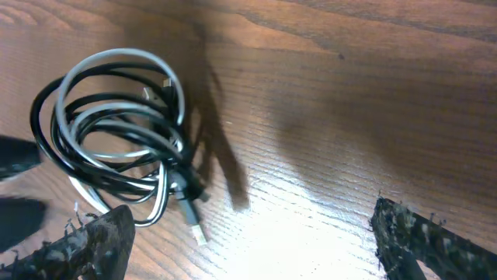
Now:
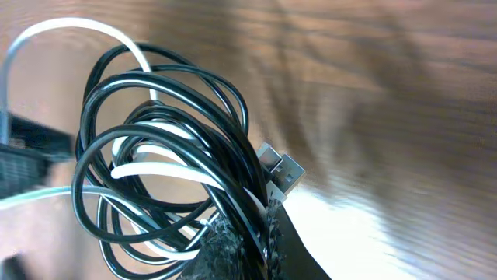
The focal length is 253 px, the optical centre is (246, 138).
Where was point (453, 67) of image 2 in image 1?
[393, 25]
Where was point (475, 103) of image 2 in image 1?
[412, 61]
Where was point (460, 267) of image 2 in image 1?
hidden
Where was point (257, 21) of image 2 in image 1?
out of view
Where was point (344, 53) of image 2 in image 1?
[289, 14]
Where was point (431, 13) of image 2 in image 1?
out of view
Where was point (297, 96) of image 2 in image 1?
[244, 62]
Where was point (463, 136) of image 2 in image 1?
[402, 95]
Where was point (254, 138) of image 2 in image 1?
hidden
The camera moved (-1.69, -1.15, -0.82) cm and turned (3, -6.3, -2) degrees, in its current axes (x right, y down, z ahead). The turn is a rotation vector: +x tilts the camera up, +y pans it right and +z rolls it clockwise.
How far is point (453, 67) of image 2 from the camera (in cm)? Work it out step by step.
Match in image 1: (393, 25)
Lens distortion: small
With the camera's turn undone = (393, 25) rotated by (-3, 6.3, 2) degrees = (433, 39)
Shift in y = 39 - 67 = -28 px
Pixels from centre = 39 - 138 = -99 px
Depth = (focal length · move down - pixels from centre · move ahead) / shift = (253 · (-1.15) - (-99) · (-0.82)) / (-28) = (-290.95 - 81.18) / (-28) = -372.13 / (-28) = 13.3 cm
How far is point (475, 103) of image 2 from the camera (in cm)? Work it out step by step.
Match in image 1: (412, 61)
Lens distortion: small
With the camera's turn undone = (412, 61) rotated by (-3, 6.3, 2) degrees = (455, 76)
Shift in y = 76 - 103 = -27 px
Pixels from centre = 76 - 138 = -62 px
Depth = (focal length · move down - pixels from centre · move ahead) / shift = (253 · (-1.15) - (-62) · (-0.82)) / (-27) = (-290.95 - 50.84) / (-27) = -341.79 / (-27) = 12.7 cm
